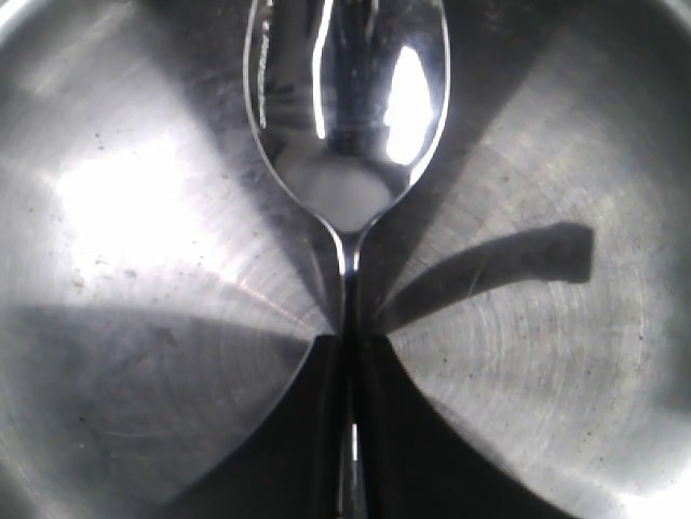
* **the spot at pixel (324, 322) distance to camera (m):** 0.130
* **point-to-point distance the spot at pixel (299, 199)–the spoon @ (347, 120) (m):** 0.019
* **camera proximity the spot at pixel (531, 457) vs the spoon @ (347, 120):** spoon @ (347, 120)
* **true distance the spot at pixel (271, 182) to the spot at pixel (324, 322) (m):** 0.037
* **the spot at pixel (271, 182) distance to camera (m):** 0.121
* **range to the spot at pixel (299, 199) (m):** 0.111
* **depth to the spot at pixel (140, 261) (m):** 0.125
